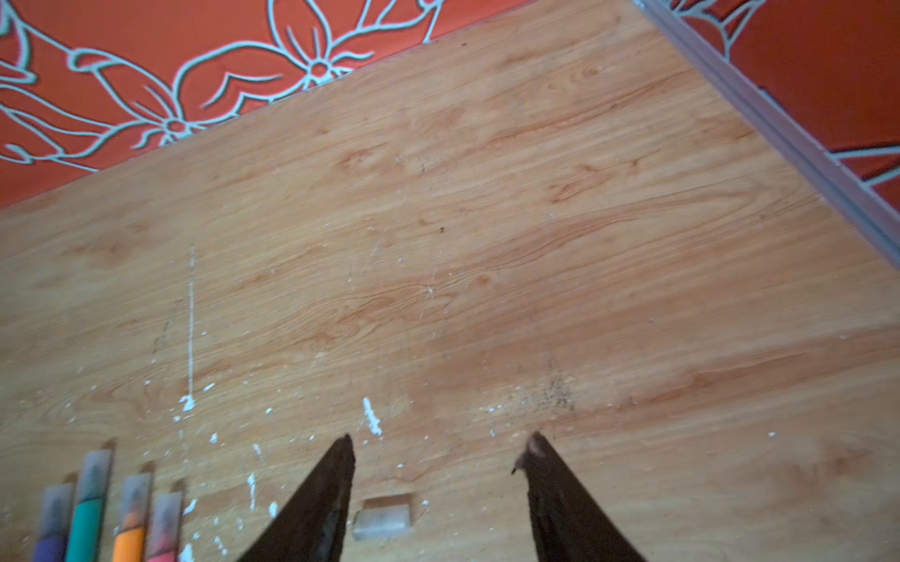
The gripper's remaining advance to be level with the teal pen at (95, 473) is 105 mm.
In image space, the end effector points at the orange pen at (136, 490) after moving down.
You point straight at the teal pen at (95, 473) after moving 285 mm left and 172 mm down.
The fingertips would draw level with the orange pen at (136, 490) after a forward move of 91 mm.
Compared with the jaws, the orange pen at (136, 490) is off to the left.
